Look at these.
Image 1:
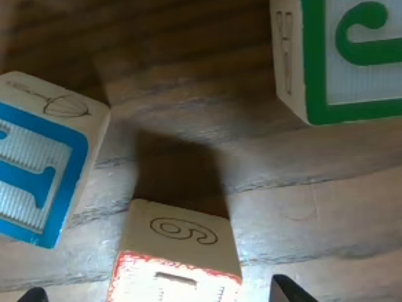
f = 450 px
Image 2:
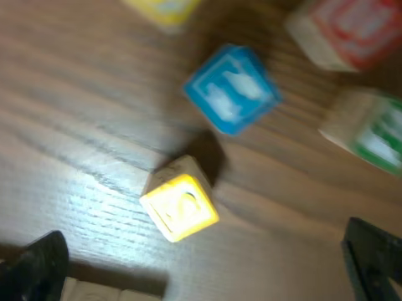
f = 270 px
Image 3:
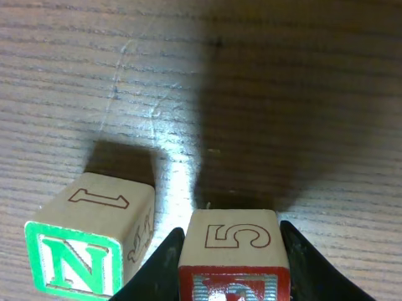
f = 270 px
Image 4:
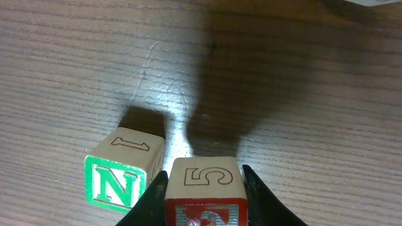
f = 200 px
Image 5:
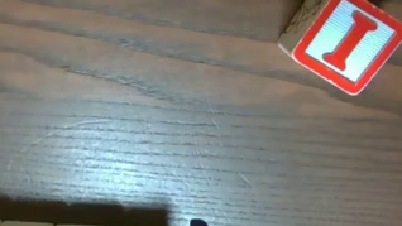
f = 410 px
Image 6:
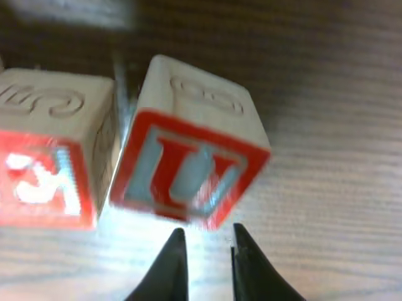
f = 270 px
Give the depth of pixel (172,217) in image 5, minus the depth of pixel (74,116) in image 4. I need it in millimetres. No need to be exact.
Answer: 91
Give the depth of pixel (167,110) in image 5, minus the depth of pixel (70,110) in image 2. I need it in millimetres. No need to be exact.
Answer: 41
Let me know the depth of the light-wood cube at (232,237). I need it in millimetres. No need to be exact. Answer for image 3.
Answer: 83
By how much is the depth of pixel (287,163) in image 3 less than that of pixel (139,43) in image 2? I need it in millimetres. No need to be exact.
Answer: 49
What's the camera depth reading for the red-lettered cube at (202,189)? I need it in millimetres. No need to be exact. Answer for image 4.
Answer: 77
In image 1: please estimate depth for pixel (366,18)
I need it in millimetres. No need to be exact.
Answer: 88
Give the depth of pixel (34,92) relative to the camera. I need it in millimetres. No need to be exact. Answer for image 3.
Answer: 100
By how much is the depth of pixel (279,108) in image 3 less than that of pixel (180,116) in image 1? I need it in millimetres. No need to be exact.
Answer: 35
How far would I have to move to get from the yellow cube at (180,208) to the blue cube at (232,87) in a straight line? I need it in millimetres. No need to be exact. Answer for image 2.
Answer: 64
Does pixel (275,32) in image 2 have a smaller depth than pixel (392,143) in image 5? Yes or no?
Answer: yes
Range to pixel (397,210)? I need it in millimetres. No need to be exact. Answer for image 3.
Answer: 94
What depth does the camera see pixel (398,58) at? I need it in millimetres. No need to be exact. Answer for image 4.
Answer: 90
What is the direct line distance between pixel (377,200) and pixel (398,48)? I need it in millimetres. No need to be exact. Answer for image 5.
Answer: 72
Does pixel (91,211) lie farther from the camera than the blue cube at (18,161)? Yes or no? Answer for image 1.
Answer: yes
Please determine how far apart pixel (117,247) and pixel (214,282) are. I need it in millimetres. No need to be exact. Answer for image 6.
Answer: 60
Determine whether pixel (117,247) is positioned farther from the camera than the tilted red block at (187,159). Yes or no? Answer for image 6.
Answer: yes
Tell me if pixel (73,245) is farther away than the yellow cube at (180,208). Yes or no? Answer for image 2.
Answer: yes
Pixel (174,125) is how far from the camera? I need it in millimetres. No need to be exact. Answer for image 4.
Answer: 114
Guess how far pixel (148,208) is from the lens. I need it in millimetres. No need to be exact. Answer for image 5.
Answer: 210
